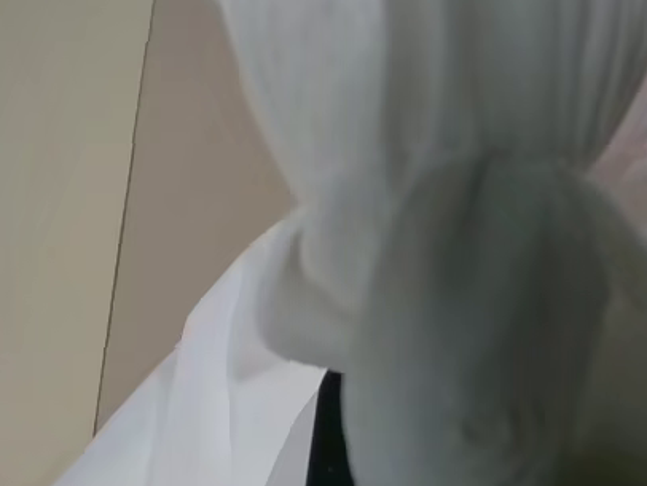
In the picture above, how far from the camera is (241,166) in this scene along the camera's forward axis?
0.268 m

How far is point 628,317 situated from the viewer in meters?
0.061

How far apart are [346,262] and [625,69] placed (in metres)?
0.035

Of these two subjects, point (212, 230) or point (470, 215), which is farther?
point (212, 230)

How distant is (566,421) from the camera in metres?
0.058

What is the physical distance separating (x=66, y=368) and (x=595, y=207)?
27.5 cm

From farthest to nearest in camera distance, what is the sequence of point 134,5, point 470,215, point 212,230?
point 134,5 → point 212,230 → point 470,215

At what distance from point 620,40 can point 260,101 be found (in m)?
0.038

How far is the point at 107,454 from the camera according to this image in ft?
0.749

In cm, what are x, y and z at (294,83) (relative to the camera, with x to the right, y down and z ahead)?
(-0.3, -1.6, 6.4)

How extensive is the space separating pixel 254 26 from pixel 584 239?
4.0 cm

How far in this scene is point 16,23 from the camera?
1.503 ft

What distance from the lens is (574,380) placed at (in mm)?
58

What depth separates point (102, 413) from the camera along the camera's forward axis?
26.5 centimetres

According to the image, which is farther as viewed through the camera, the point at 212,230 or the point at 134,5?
the point at 134,5

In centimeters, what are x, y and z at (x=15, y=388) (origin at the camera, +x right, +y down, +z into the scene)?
(-14.2, 6.7, 30.5)

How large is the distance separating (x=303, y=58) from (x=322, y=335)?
2.9 centimetres

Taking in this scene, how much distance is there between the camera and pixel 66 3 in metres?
0.426

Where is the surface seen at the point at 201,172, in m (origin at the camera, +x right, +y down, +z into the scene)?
(-0.053, -0.031, 0.282)

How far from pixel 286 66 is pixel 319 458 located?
0.145 ft

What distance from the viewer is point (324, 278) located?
6.6 cm

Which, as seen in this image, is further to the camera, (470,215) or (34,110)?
(34,110)

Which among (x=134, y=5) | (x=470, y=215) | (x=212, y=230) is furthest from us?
(x=134, y=5)
